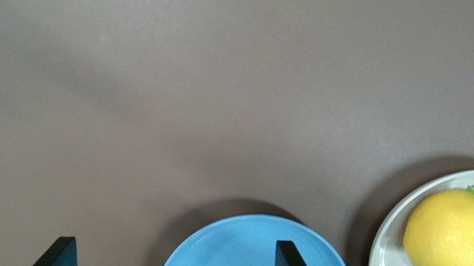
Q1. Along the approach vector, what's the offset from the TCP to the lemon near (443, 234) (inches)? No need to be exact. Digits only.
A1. 5

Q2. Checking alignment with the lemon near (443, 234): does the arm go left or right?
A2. right

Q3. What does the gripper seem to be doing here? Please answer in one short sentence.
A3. It seems to be moving fruit or dishes around on a flat surface.

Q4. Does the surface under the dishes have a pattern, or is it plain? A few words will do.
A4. Plain, with no bold pattern

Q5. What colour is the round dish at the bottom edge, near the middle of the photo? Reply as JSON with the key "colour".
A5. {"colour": "blue"}

